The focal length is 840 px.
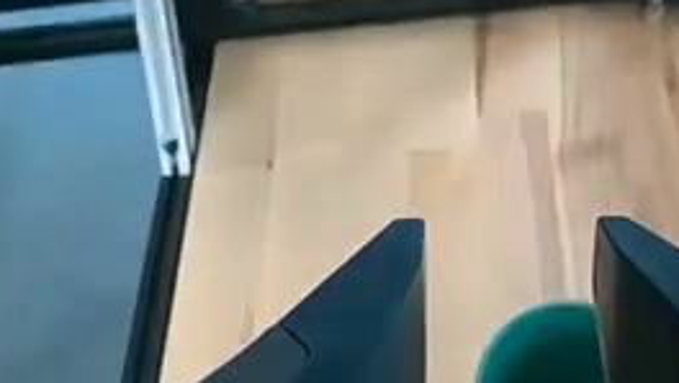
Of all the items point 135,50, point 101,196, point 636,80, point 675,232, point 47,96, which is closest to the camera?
point 675,232

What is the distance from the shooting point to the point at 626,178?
1.581 feet

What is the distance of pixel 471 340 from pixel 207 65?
28.0cm

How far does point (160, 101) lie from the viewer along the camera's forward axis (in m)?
0.556

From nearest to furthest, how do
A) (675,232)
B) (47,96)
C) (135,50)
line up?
1. (675,232)
2. (135,50)
3. (47,96)

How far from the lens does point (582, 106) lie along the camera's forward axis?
0.514 metres

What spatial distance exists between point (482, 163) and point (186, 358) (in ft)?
0.675

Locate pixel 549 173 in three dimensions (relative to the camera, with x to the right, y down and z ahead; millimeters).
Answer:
(127, -11, 496)

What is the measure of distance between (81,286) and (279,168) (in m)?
1.089

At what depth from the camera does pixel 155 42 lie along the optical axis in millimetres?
547

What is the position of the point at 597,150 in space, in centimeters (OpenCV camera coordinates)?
(15.8, -2.5, 49.6)

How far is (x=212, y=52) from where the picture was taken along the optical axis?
61.1 cm

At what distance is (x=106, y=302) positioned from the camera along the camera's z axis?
151.0cm

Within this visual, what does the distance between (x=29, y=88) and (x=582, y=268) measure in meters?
1.600

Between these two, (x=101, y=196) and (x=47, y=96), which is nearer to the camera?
(x=101, y=196)

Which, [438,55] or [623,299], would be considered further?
[438,55]

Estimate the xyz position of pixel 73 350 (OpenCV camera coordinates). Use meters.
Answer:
(-0.436, 0.260, 1.478)

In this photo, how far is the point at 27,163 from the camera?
1718 millimetres

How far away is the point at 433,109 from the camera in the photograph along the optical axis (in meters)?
0.541

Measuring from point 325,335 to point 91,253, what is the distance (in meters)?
1.562

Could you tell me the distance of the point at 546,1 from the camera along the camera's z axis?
21.91 inches

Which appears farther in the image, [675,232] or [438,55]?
[438,55]
